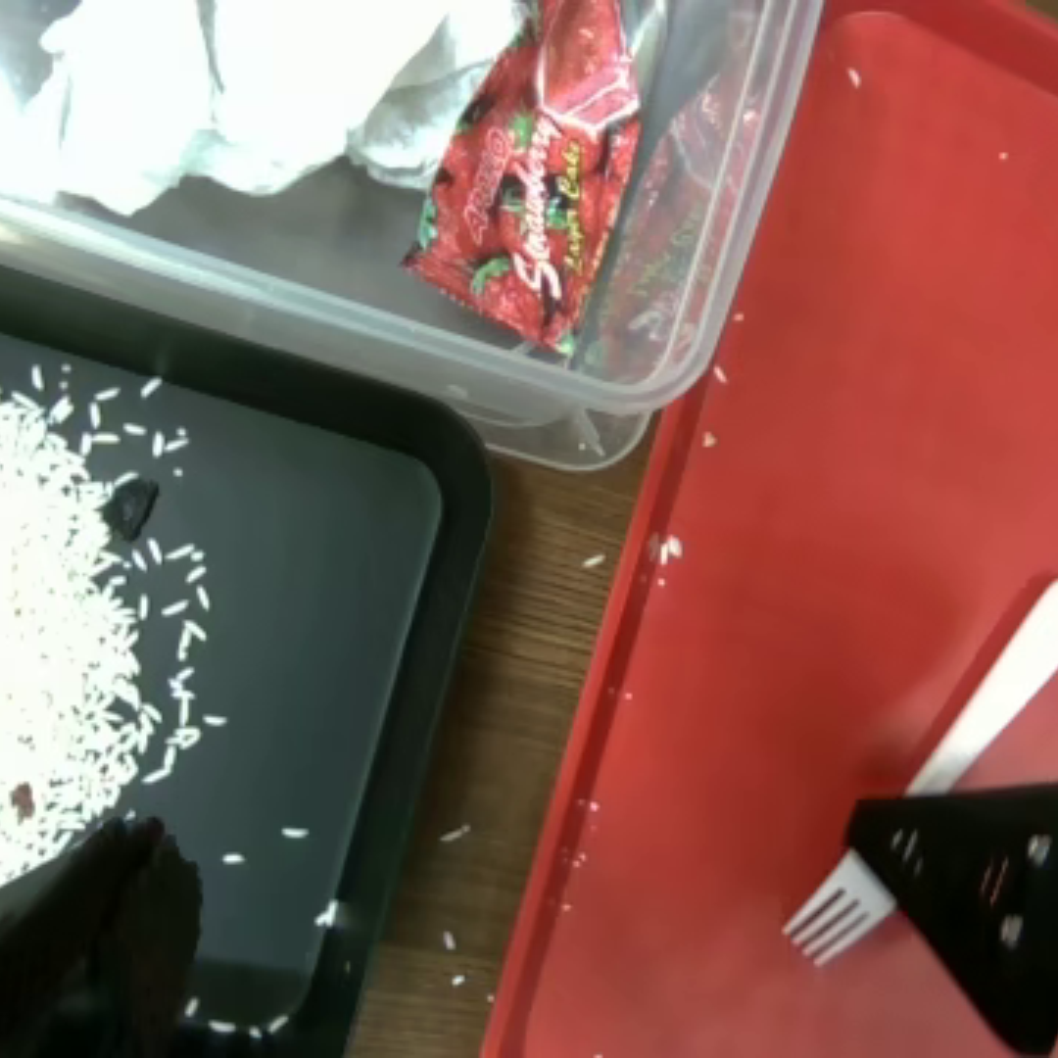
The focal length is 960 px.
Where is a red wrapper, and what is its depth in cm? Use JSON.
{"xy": [536, 166], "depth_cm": 27.2}
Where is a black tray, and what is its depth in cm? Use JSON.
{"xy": [333, 495], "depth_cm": 26.7}
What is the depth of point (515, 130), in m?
0.269
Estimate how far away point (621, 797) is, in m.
0.288
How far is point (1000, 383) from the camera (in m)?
0.334
